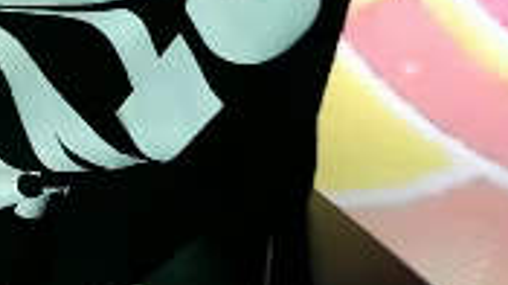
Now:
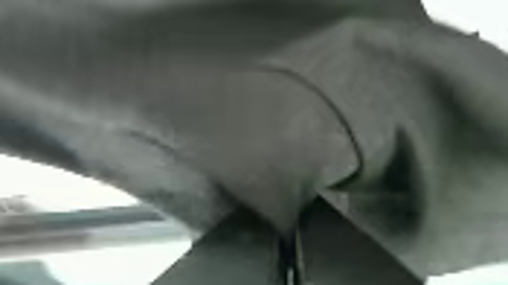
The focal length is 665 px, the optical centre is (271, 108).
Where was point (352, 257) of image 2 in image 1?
on the gripper
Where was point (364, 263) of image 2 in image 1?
on the gripper
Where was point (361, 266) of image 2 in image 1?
on the gripper
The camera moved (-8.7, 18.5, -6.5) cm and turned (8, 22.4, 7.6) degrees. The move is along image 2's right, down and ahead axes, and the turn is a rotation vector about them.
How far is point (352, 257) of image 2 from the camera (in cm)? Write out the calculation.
In image 1: it moves with the camera, so can't triangulate
Estimated depth: about 14.7 cm
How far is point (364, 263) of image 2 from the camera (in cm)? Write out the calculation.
In image 1: it moves with the camera, so can't triangulate
Estimated depth: about 14.4 cm
